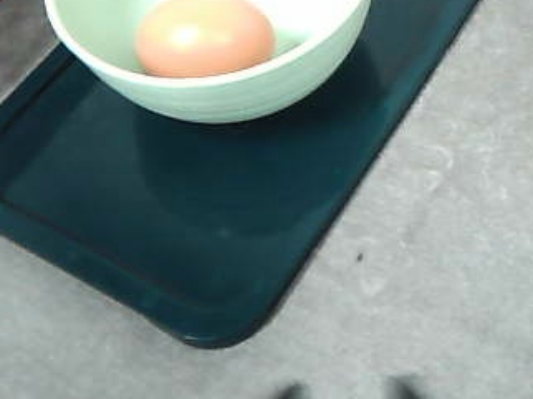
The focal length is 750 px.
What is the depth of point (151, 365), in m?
0.282
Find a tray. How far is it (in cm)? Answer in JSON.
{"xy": [192, 222], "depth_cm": 30.5}
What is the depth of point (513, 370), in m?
0.269
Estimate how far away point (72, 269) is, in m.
0.295
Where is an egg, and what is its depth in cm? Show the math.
Location: (201, 35)
Endpoints: (136, 34), (273, 34)
Apparent size = 273 − 136 = 137 px
Physical size ≈ 5.6 cm
Distance = focal length × physical size ÷ apparent size = 750 × 5.6 ÷ 137 = 30.7 cm
